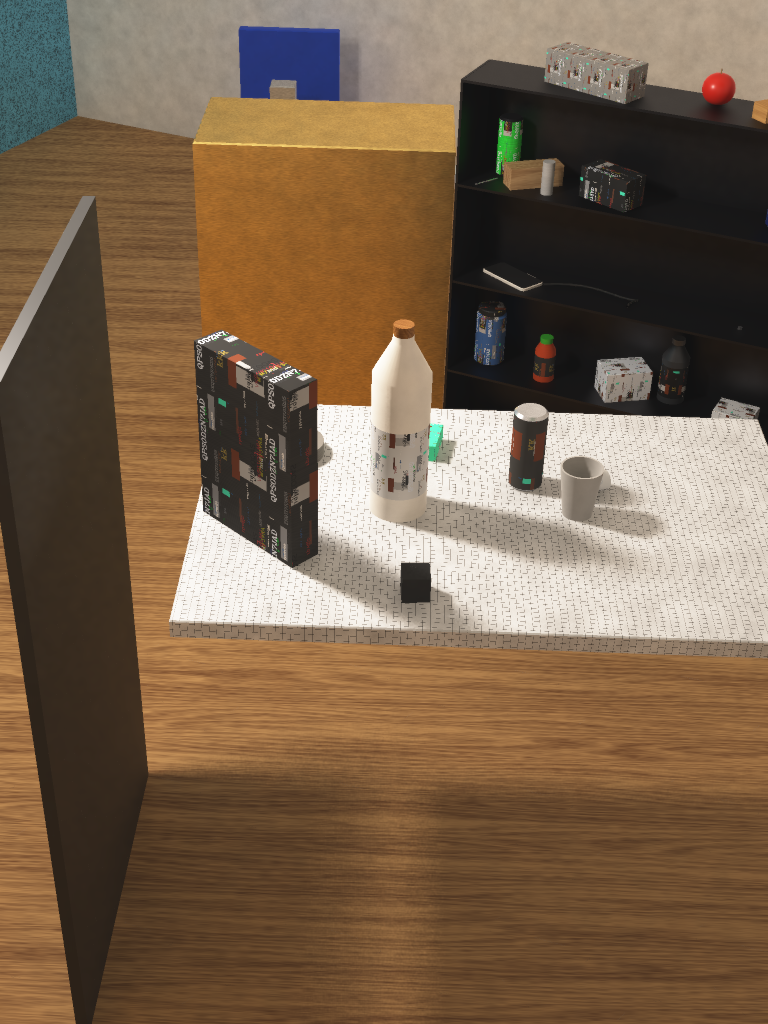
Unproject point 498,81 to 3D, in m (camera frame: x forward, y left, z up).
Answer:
(3.092, -0.246, 0.925)

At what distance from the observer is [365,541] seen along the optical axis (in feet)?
7.009

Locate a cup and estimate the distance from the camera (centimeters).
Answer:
[580,486], 215.0 centimeters

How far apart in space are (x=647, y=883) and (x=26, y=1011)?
46.20 inches

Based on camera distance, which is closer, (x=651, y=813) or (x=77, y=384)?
(x=77, y=384)

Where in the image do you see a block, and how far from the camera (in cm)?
[415,583], 199.7 cm

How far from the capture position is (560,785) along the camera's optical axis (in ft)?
9.817

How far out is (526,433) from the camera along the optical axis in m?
2.198

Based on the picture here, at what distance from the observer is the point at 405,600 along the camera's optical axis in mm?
2013

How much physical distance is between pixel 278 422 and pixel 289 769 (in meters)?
1.245

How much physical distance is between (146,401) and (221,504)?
2204 millimetres

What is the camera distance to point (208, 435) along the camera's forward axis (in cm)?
209.7

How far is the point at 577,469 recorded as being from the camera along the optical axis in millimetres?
2201

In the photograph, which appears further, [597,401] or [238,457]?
[597,401]

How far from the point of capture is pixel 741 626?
1990 millimetres

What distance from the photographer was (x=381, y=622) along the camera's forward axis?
1977mm

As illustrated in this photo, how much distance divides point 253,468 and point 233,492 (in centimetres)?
7.9

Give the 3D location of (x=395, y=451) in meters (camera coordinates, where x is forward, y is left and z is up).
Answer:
(2.110, -0.017, 0.089)

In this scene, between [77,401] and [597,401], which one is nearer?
[77,401]
